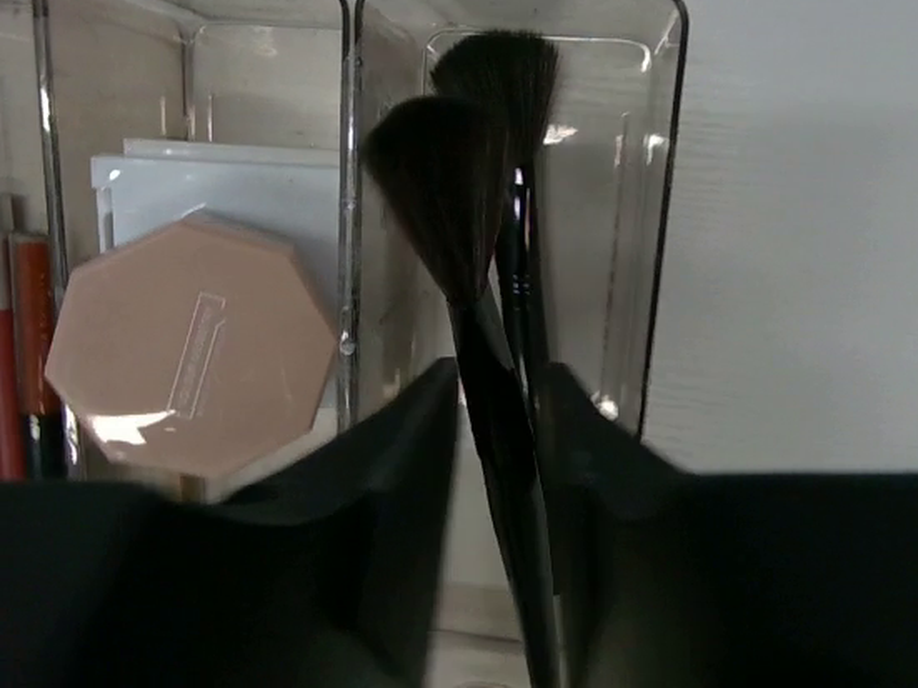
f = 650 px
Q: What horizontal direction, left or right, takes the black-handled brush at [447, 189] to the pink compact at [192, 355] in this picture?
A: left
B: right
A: A
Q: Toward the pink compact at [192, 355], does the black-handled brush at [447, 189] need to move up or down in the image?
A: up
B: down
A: B
